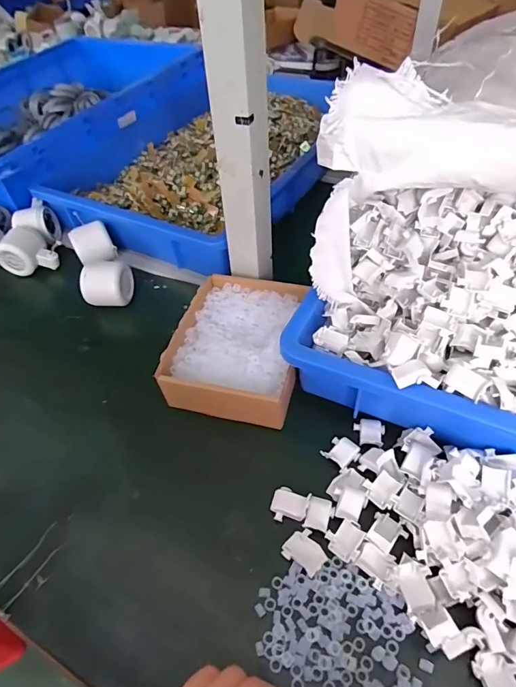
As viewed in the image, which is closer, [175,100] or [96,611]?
[96,611]

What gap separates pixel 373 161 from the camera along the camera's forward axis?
0.354 m

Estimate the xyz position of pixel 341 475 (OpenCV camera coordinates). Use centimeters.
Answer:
(7.7, 12.2, 38.4)

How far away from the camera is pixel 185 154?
750 mm

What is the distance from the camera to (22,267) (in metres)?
0.618

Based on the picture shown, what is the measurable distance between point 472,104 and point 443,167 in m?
0.063

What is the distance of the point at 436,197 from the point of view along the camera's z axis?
39.1cm

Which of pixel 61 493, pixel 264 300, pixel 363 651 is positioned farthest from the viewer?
pixel 264 300

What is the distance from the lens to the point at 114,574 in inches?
13.78

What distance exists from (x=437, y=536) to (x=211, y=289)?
1.160 ft

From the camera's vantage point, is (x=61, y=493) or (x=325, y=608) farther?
(x=61, y=493)

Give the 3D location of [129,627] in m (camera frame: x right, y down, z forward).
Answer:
(-0.101, 0.224, 0.322)

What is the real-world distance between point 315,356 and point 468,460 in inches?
6.01

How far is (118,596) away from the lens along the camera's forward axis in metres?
0.338

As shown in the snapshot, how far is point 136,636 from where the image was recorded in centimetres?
31.8

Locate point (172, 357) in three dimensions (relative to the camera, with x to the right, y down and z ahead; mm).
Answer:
(-93, 16, 451)

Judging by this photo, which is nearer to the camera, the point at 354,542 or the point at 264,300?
the point at 354,542

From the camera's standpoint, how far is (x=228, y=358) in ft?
1.467

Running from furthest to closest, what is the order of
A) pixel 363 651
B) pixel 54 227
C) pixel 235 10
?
pixel 54 227, pixel 235 10, pixel 363 651

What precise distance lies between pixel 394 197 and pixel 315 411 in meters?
0.229

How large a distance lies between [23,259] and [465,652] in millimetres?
683

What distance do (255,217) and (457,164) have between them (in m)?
0.213

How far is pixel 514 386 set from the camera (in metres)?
0.350
